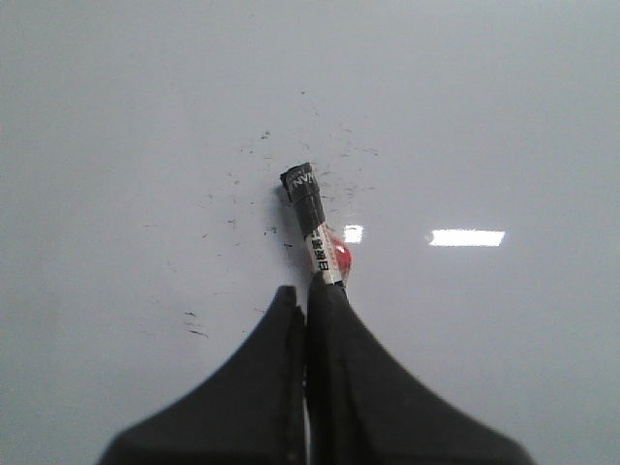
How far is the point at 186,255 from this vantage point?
1.092 feet

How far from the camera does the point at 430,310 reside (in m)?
0.331

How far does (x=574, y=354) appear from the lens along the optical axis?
12.85 inches

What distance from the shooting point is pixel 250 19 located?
1.156 ft

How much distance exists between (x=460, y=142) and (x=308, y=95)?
0.378 ft

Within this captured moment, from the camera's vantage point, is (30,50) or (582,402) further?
(30,50)

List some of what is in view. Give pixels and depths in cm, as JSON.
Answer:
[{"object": "marker", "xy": [317, 226], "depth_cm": 30.2}]

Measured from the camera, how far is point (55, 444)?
0.321m

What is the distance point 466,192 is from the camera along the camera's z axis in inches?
13.36

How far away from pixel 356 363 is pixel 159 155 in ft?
0.951

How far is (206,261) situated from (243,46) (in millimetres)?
159

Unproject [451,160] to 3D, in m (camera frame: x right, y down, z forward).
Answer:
(0.101, -0.036, 0.342)

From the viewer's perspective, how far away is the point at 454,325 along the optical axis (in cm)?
33.0

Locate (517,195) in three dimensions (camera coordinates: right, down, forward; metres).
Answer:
(0.147, -0.011, 0.339)

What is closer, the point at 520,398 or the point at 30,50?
the point at 520,398

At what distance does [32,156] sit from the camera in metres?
0.339

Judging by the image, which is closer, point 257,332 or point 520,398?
point 257,332

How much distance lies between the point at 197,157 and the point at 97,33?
0.118 m
